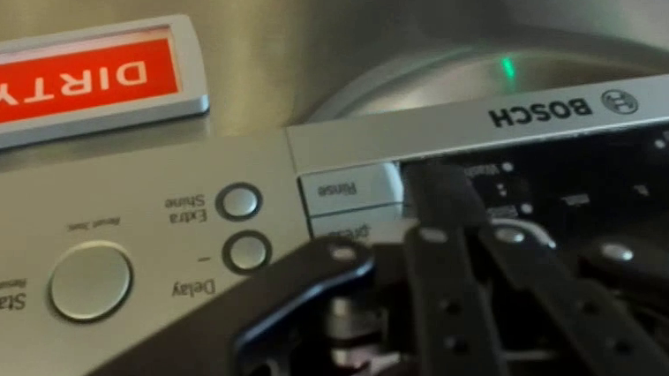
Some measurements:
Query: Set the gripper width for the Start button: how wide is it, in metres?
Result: 0.022
